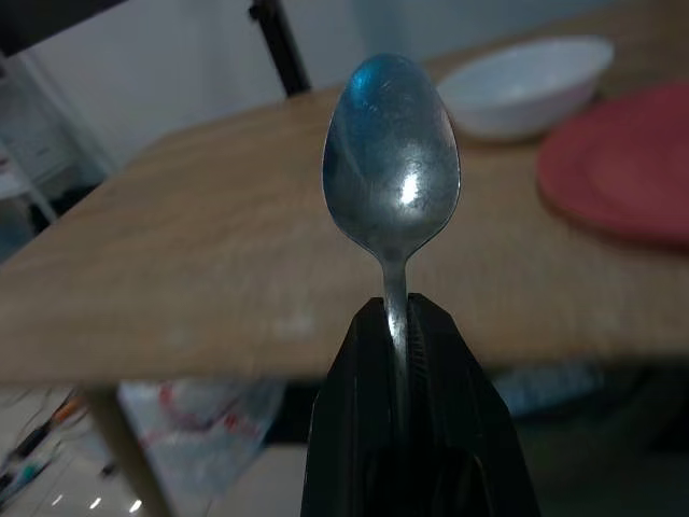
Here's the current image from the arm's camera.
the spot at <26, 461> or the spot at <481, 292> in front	the spot at <481, 292>
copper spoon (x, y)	not in this picture
